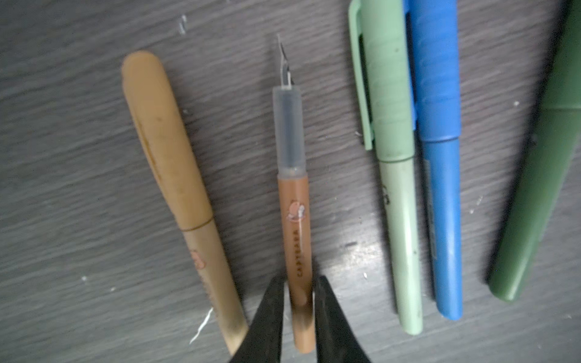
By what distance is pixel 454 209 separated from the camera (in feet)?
0.262

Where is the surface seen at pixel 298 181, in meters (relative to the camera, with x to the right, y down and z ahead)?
(0.003, 0.000, 0.076)

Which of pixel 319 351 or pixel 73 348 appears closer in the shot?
pixel 319 351

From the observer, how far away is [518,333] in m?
0.108

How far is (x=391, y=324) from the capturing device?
10.5 cm

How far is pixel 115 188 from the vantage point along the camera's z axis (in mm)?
88

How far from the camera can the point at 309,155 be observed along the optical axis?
8.4 cm

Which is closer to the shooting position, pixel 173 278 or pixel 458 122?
pixel 458 122

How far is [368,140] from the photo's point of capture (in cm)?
7.9

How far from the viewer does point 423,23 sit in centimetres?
6.4

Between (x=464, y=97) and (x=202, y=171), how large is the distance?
0.111m

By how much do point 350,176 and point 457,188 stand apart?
0.041 meters

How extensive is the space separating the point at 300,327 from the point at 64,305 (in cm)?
11.0

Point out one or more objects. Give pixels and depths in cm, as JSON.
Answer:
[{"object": "blue pen", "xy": [445, 235], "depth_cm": 8.4}, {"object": "dark green pen", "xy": [535, 204], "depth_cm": 8.1}, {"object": "tan cap", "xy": [162, 141], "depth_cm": 7.2}, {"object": "pale green pen", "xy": [402, 235], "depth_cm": 8.3}, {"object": "orange-brown pen", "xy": [296, 220], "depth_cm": 7.9}, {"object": "tan pen", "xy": [203, 267], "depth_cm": 8.5}]

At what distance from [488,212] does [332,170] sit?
0.076 metres

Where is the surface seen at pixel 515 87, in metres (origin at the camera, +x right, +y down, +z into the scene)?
(0.091, -0.036, 0.078)

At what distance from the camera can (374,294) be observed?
3.98 inches
